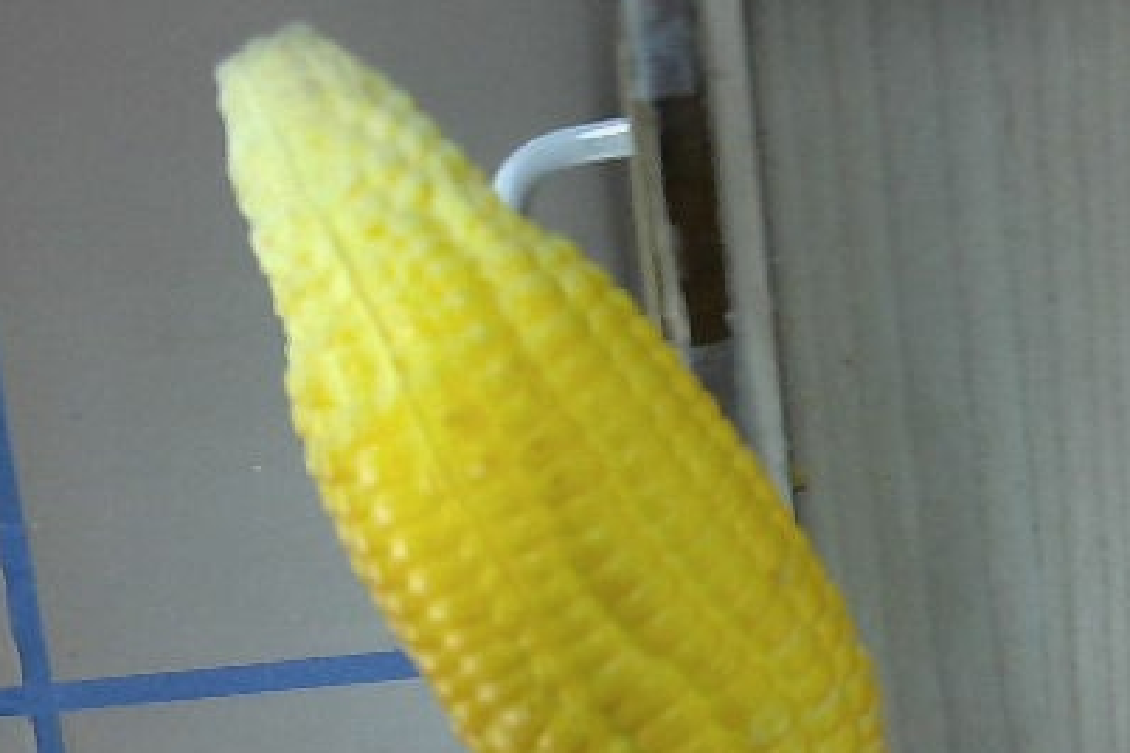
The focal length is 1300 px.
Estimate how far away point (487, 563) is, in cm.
13.9
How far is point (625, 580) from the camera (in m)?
0.141
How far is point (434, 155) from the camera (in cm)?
14.8
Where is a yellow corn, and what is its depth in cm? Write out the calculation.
Location: (611, 602)
Opposite edges: (412, 652), (749, 455)
Span in pixels = sqrt((749 - 412)^2 + (652 - 455)^2) = 390 px
Physical span ≈ 4.5 cm
Depth = focal length * physical span / span in pixels = 1300 * 4.5 / 390 = 15.0 cm
